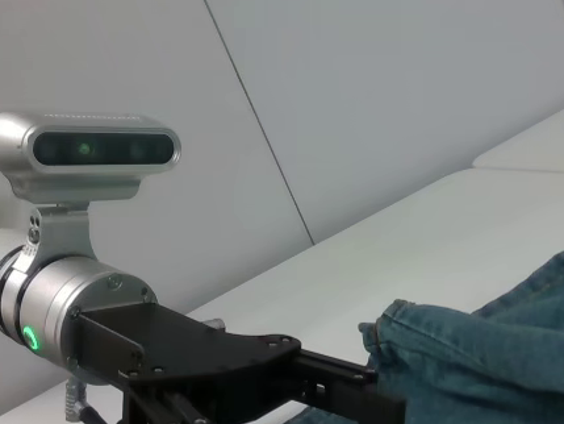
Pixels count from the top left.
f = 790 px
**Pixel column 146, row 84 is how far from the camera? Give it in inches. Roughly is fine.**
about 32 in

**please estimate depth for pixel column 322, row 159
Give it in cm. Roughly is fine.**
about 90 cm

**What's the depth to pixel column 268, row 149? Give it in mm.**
about 878 mm

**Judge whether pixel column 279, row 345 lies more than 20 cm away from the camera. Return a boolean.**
true

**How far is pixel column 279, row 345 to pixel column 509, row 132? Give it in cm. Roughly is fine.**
about 71 cm

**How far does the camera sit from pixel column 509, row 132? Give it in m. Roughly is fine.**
about 0.97 m

